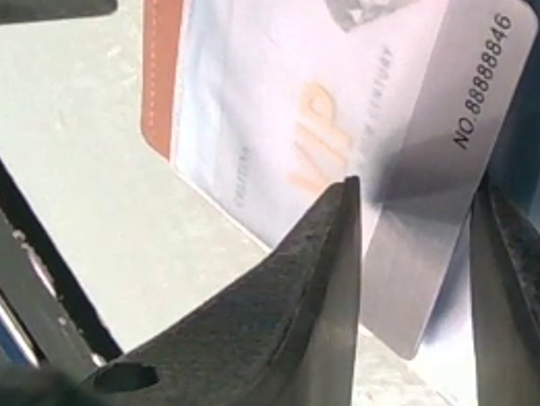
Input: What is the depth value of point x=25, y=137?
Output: 26.5cm
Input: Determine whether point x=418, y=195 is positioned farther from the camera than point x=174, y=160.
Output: No
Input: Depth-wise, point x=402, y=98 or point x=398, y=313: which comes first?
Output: Point x=402, y=98
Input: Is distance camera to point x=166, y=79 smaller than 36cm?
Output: Yes
